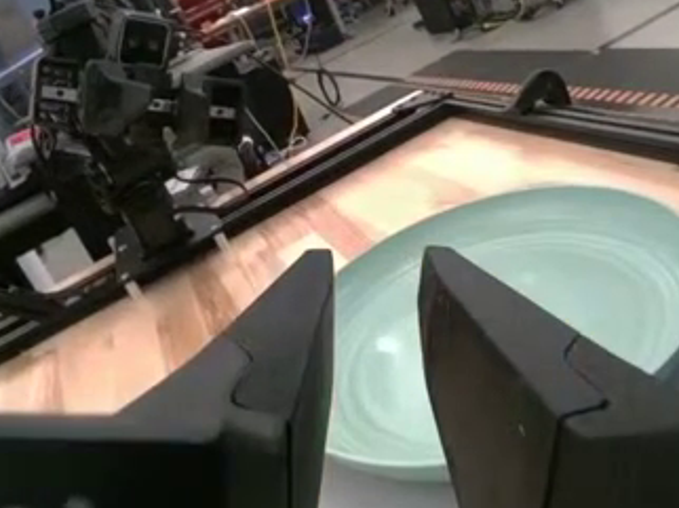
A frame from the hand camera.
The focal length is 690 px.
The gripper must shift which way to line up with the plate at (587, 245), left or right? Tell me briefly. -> To center on the plate at (587, 245), the arm must translate right.
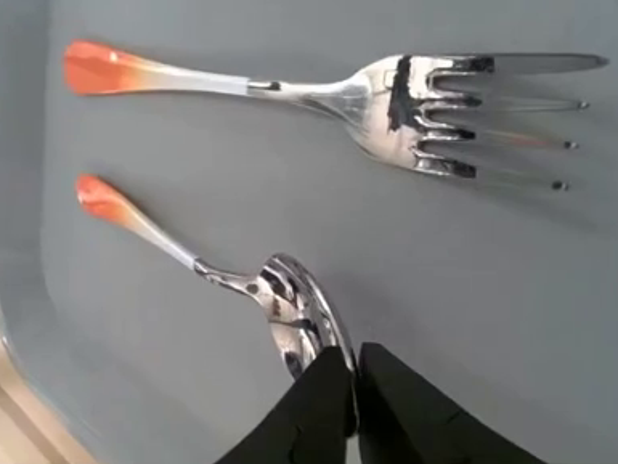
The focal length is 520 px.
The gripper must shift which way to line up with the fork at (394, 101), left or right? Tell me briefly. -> To center on the fork at (394, 101), the arm must translate right.
